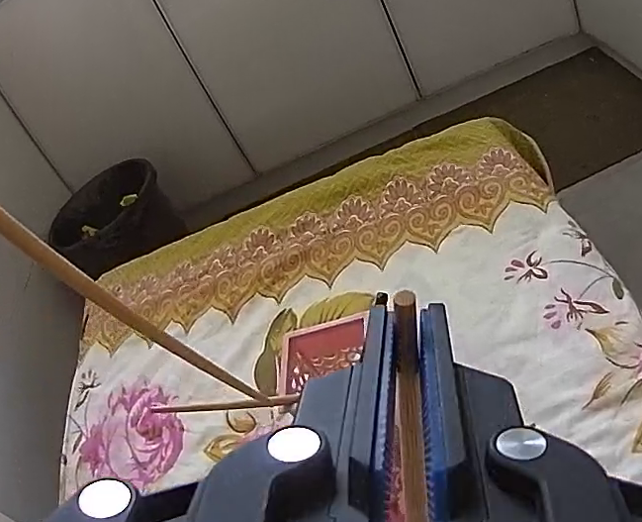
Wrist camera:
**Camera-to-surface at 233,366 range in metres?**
Roughly 0.648 m

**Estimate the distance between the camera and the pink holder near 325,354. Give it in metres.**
Roughly 0.506 m

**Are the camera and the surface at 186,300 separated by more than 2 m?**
Nope

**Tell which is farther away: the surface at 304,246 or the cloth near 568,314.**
The surface at 304,246

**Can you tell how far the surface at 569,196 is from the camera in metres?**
Roughly 1.033 m

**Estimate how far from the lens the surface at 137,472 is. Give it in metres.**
Roughly 0.601 m

